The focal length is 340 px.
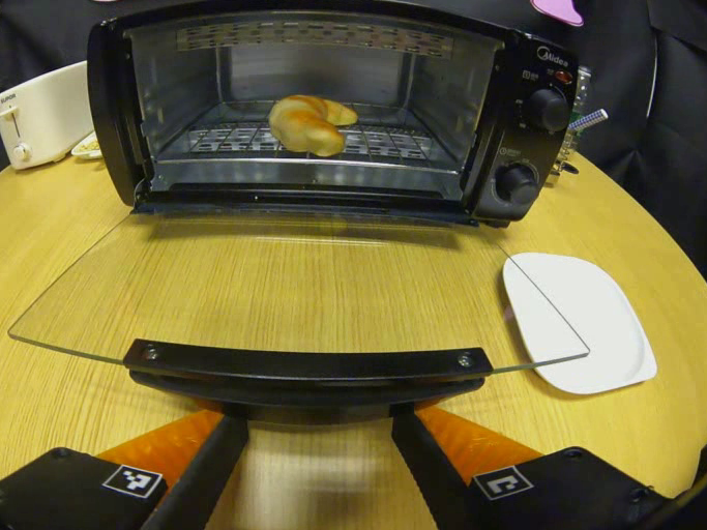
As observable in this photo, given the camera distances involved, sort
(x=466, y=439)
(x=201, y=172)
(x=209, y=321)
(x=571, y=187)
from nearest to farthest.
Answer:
1. (x=466, y=439)
2. (x=209, y=321)
3. (x=201, y=172)
4. (x=571, y=187)

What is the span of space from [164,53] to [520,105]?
0.854 ft

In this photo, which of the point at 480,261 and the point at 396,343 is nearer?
the point at 396,343

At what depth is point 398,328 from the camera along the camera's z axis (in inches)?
7.22

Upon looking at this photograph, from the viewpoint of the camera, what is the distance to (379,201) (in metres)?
0.232

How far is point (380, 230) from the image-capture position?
0.815ft

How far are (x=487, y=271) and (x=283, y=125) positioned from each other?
191mm

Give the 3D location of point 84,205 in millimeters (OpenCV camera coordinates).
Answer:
(-266, -68, 244)

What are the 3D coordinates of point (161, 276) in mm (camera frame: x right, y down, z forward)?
(-126, 9, 193)

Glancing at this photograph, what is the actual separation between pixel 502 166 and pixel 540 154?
0.032 metres

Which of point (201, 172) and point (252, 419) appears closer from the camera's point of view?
point (252, 419)

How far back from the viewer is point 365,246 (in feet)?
0.763

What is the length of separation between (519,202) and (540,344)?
0.378 feet

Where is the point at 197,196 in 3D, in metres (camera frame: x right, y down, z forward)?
(-0.115, -0.058, 0.220)

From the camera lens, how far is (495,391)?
156 millimetres

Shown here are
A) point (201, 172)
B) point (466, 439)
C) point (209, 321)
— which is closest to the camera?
point (466, 439)

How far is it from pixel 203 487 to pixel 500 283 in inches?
8.61

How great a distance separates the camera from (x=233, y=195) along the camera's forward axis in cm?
22.3

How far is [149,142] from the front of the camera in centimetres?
20.2

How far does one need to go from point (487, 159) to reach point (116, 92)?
261 millimetres

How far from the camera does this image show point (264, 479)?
114 mm

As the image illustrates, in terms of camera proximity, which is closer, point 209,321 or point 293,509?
point 293,509

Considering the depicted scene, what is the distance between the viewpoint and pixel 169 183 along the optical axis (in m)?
0.223
